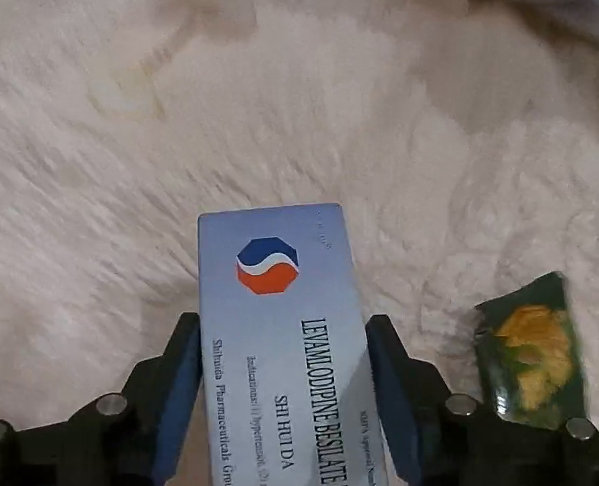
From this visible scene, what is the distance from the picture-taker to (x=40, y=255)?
18.1 centimetres

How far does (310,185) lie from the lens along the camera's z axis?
186 millimetres

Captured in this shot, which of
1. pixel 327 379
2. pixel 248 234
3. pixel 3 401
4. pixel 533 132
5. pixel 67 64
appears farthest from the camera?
pixel 67 64

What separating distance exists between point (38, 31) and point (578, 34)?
0.424 meters

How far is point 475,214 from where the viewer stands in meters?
0.168

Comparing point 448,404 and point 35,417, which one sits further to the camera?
point 35,417

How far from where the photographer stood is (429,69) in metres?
0.211

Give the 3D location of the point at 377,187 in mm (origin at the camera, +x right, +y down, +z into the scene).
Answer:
(35, -24, 182)

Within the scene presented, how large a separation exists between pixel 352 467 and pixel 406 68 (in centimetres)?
20.2

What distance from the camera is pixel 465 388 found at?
13.5 cm

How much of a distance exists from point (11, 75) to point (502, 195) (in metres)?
0.353

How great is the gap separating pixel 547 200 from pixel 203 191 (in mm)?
160

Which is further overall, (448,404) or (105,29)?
(105,29)

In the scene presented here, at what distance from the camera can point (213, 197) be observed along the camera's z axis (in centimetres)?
18.9

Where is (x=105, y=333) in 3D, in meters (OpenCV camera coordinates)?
(-0.081, 0.039, 0.160)

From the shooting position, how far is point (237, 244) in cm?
12.0

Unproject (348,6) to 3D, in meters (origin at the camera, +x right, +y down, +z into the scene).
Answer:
(0.035, -0.156, 0.243)

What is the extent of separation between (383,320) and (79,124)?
0.708 ft

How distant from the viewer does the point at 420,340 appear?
0.147 meters

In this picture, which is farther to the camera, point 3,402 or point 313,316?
point 3,402

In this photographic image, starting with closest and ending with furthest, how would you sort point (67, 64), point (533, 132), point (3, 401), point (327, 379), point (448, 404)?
1. point (448, 404)
2. point (327, 379)
3. point (3, 401)
4. point (533, 132)
5. point (67, 64)

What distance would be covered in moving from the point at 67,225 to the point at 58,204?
17mm

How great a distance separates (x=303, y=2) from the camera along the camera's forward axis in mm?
252
